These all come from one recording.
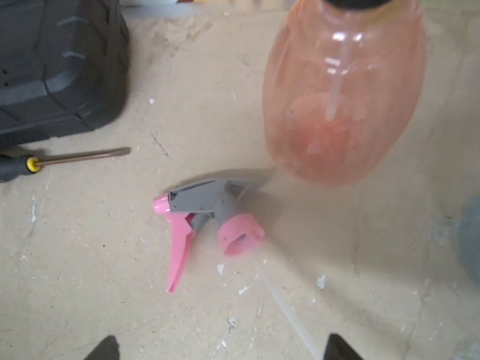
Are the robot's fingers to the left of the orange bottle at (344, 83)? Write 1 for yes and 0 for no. 1
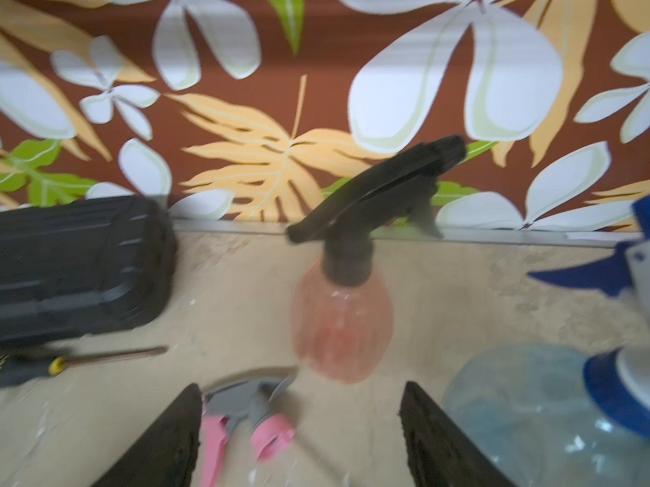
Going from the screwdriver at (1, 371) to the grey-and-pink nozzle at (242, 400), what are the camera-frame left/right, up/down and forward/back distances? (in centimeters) right 22.2 cm / down 1.5 cm / back 1.6 cm
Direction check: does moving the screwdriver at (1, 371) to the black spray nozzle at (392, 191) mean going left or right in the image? right
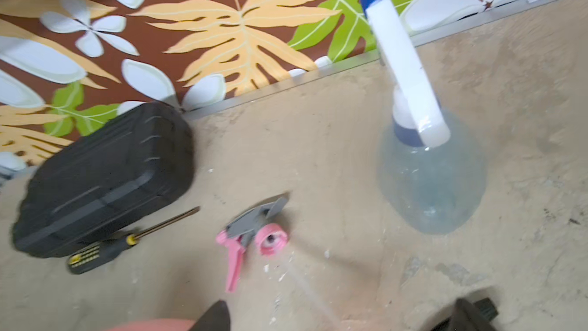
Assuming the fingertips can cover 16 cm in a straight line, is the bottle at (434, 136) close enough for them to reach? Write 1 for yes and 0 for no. 1
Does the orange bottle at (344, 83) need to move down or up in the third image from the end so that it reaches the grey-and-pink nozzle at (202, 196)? down
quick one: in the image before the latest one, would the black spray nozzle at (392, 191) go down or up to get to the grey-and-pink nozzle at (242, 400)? down
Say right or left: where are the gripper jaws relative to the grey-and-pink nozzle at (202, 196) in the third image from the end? right
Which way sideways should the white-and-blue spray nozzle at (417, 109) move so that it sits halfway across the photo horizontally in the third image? left
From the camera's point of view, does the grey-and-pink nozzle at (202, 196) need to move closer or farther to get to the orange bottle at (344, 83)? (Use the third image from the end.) closer
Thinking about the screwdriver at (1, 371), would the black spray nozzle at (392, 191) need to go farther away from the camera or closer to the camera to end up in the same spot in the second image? farther
